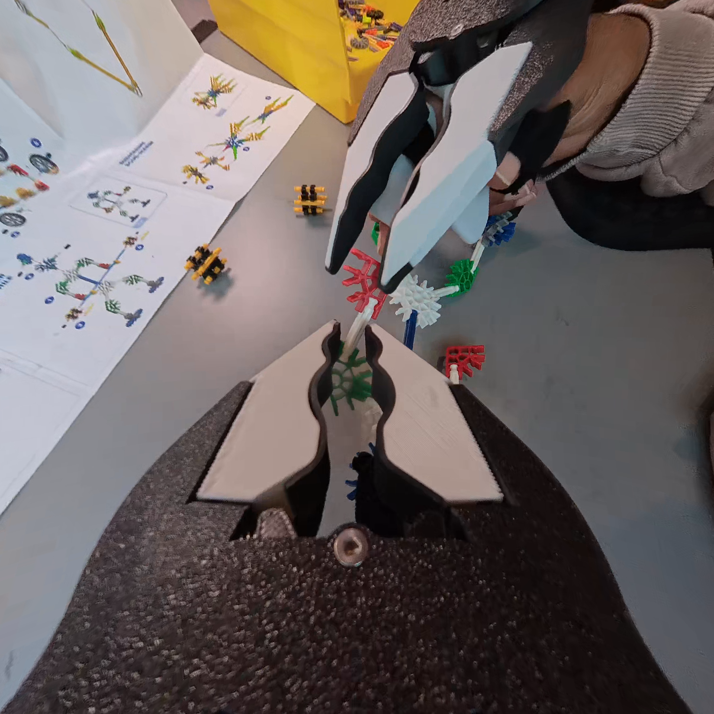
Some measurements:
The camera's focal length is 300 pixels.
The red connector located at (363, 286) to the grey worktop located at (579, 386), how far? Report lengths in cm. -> 16.6 cm.
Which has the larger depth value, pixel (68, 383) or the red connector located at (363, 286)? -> Pixel (68, 383).
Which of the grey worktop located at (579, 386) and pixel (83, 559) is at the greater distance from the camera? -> The grey worktop located at (579, 386).
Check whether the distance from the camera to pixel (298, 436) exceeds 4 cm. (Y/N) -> Y.
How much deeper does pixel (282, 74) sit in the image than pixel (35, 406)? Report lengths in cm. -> 15.2 cm.
